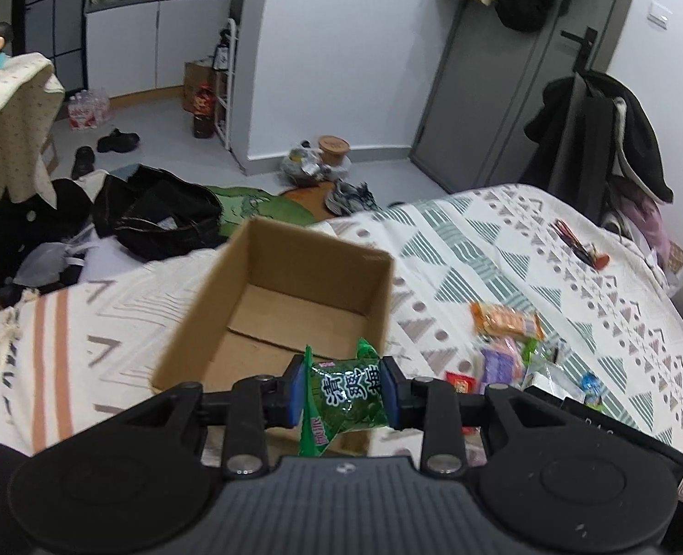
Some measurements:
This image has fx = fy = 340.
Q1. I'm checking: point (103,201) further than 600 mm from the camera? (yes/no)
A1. Yes

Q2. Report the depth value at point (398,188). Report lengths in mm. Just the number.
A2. 1548

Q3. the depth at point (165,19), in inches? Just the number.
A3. 57.8

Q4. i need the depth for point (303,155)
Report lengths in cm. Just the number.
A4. 128.2

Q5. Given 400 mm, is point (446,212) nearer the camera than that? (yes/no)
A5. No

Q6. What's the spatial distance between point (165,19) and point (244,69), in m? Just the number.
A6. 1.151

